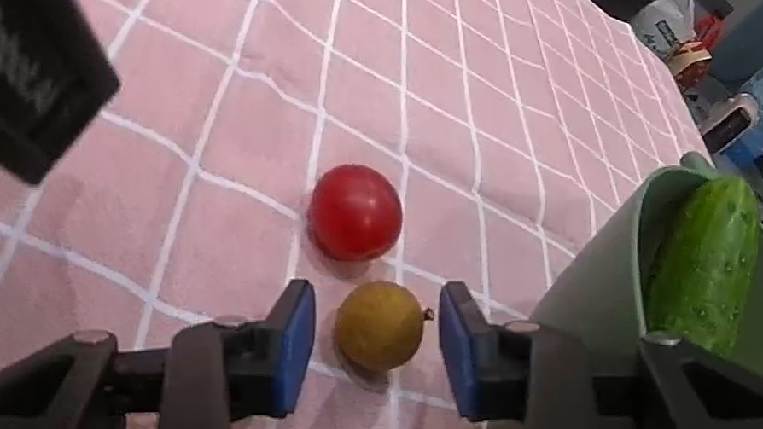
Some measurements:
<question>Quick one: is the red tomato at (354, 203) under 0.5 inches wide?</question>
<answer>No.</answer>
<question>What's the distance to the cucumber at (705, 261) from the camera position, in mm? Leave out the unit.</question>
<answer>183</answer>
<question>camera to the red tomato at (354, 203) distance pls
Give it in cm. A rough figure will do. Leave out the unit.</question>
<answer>19</answer>
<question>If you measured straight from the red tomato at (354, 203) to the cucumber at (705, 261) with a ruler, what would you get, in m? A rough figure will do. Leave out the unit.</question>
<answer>0.11</answer>
